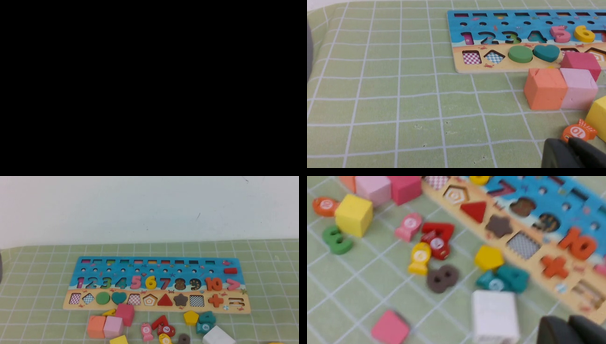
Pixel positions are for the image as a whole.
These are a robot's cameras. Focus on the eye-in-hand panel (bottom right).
Looking through the camera, the white block seen at <495, 318> is about 40.4 cm away.
The breadth of the white block seen at <495, 318> is about 4.7 cm.
